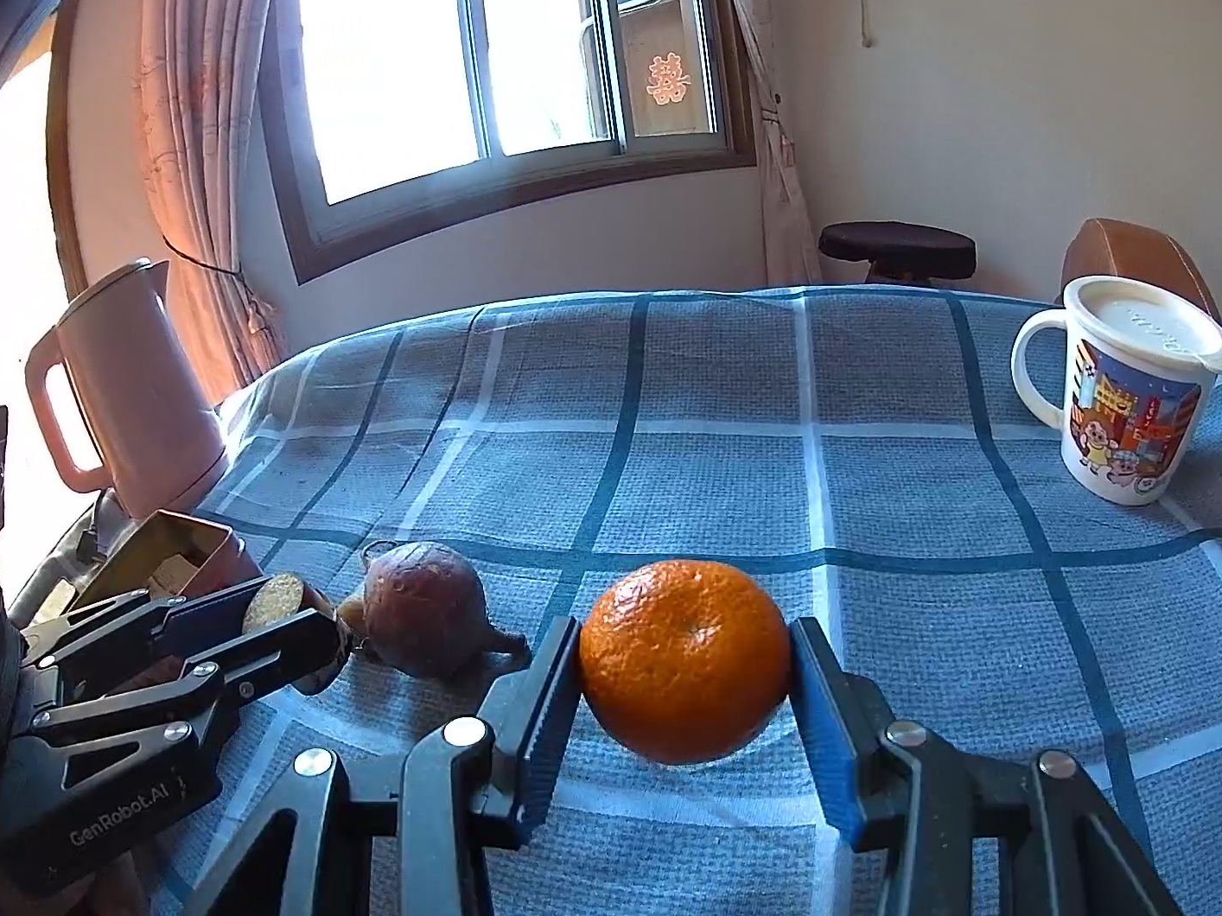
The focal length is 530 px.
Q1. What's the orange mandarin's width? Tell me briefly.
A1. 4.3 cm, roughly.

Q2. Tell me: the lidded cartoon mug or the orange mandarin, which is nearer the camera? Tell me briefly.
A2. That would be the orange mandarin.

